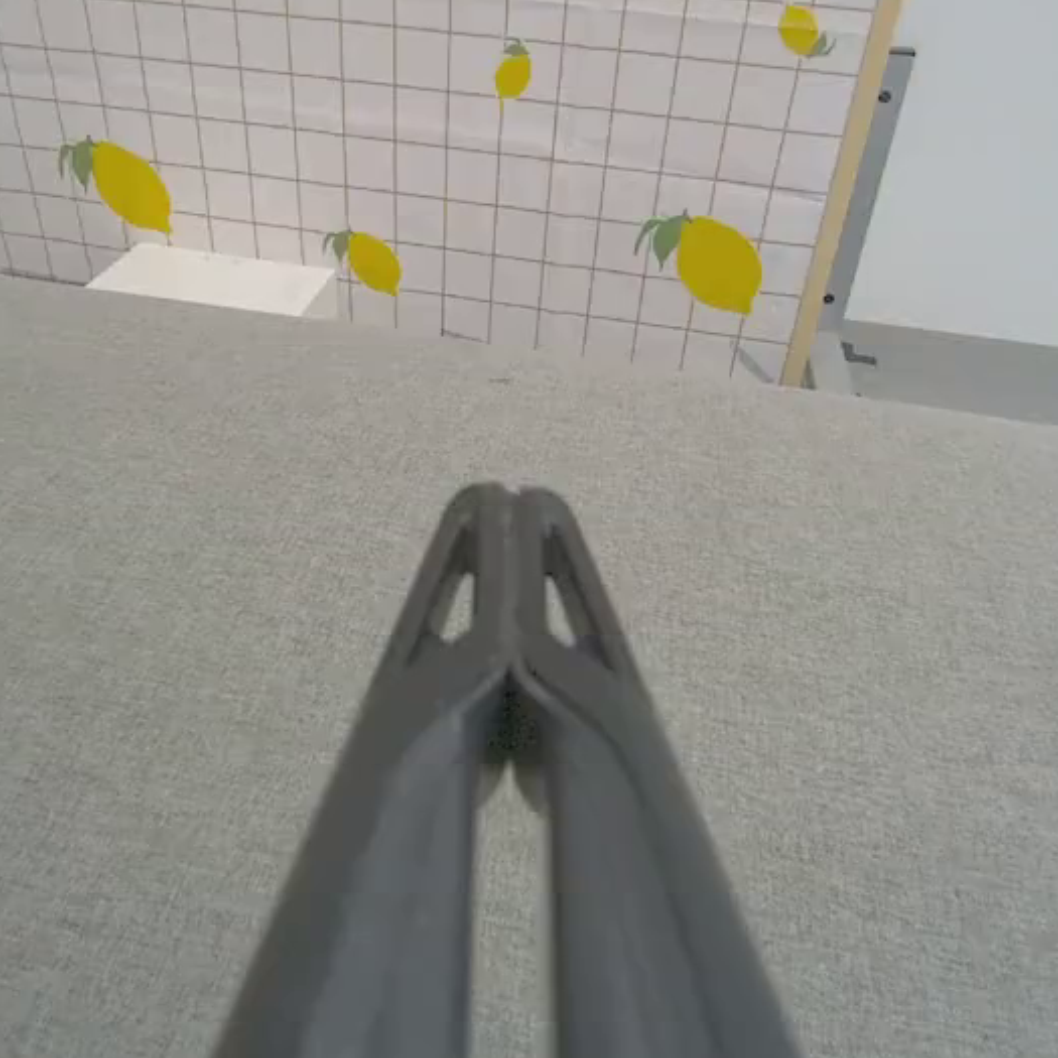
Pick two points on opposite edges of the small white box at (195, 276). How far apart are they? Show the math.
Actual span ≈ 23.8 cm
Endpoints: (114, 265), (342, 296)
Apparent span = √((342 - 114)² + (296 - 265)²) = 230 px
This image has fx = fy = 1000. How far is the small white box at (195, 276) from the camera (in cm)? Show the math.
Depth = focal length × actual span / apparent span = 1000 × 23.8 / 230 = 103.5 cm
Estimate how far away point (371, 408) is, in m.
0.41
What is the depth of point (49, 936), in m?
0.22
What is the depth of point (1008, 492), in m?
0.39
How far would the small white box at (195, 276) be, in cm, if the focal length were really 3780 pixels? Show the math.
Depth = focal length × actual span / apparent span = 3780 × 23.8 / 230 = 391.1 cm
